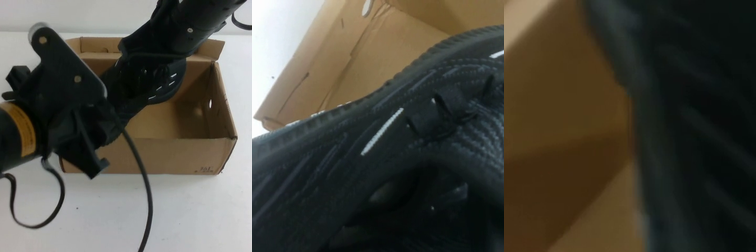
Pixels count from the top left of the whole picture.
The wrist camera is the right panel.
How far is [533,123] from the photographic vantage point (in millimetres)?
420

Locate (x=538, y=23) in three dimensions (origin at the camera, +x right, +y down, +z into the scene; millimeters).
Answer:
(-47, -52, 400)

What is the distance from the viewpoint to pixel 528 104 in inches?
16.30

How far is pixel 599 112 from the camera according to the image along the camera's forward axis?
1.459ft

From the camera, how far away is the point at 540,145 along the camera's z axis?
1.407ft

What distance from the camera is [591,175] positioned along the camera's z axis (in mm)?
461

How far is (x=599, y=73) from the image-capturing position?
0.43 meters

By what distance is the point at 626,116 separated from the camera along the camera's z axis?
0.46 meters

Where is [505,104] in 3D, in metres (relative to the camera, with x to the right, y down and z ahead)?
(-0.064, -0.011, 0.406)

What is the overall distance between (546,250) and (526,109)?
3.78 inches

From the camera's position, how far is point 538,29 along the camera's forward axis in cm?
40.0

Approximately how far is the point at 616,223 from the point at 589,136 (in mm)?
54

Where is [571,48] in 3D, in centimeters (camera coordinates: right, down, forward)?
(-3.1, -4.2, 41.6)

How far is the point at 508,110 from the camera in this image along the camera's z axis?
40.8 cm
